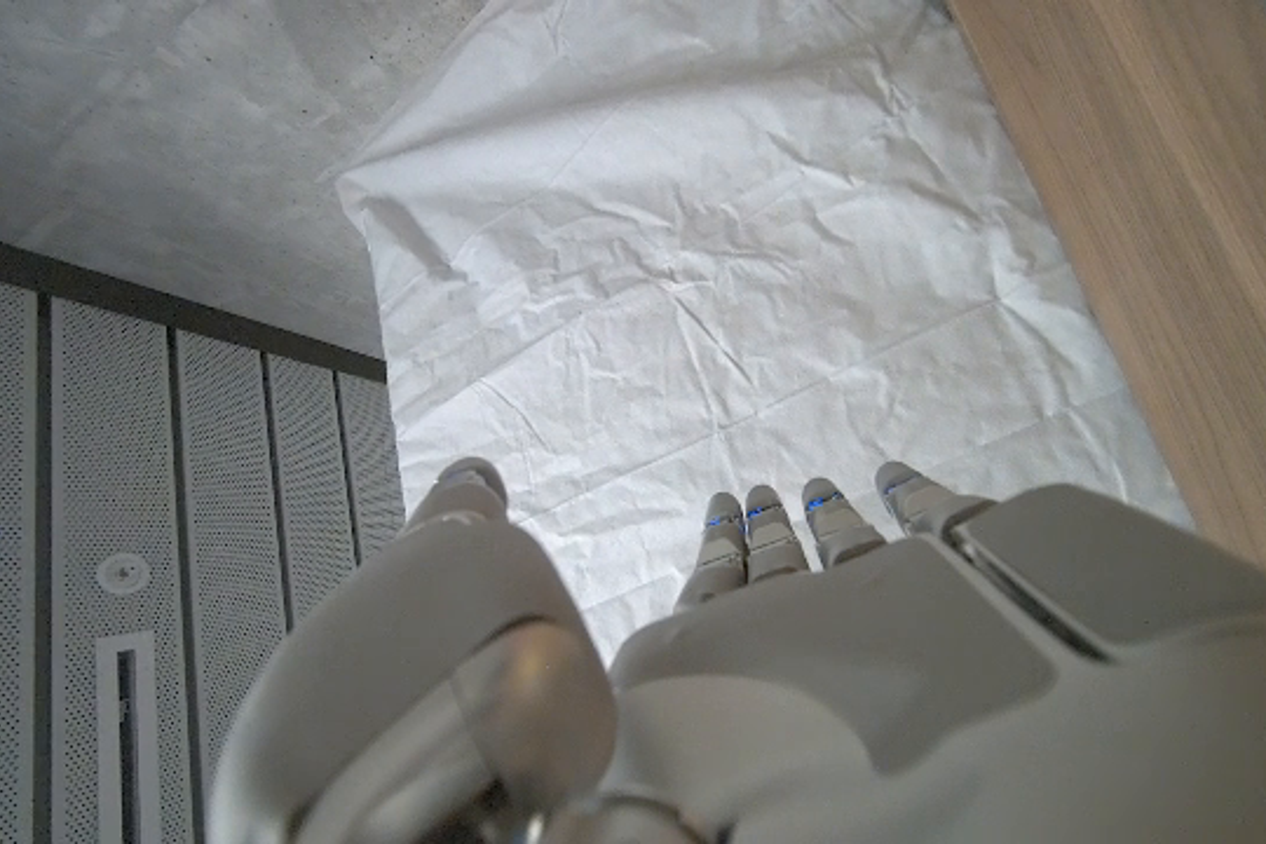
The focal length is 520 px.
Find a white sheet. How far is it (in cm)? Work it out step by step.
Location: (727, 289)
Edge pixels: (390, 365), (1041, 215)
Size in pixels = √((1041 − 390)² + (365 − 215)²) = 668 px
Real size ≈ 83.3 cm
Distance from the camera = focal length × real size / size in pixels = 520 × 83.3 / 668 = 64.8 cm
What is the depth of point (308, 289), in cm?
134.3
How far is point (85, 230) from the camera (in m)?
1.028
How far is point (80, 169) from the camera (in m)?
0.923
